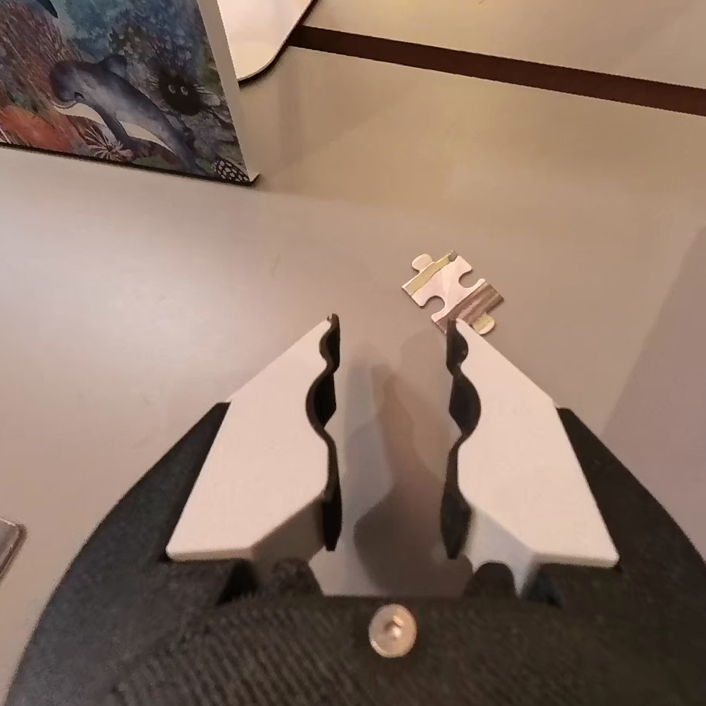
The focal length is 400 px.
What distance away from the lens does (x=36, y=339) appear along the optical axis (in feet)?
0.660

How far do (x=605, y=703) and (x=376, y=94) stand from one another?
26.7 centimetres

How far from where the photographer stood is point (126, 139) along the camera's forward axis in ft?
0.724

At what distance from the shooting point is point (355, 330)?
176 millimetres

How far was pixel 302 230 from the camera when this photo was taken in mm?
201

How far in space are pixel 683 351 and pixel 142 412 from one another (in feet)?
0.741

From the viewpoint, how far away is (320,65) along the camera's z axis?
24.6 cm

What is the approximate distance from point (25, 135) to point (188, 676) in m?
0.298

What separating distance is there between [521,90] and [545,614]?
25.5 cm

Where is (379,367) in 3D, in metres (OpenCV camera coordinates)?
(0.013, 0.006, 0.168)

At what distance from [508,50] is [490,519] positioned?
0.272 meters

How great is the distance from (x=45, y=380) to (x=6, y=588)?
0.081 metres

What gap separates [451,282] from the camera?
0.576 ft

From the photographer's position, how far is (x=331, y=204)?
0.671ft

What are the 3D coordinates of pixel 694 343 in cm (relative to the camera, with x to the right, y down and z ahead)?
(14.2, -0.4, 14.7)

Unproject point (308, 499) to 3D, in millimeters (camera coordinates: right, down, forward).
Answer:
(-7, 26, 71)

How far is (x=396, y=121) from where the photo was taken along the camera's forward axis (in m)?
0.219

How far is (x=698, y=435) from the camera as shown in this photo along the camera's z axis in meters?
0.135
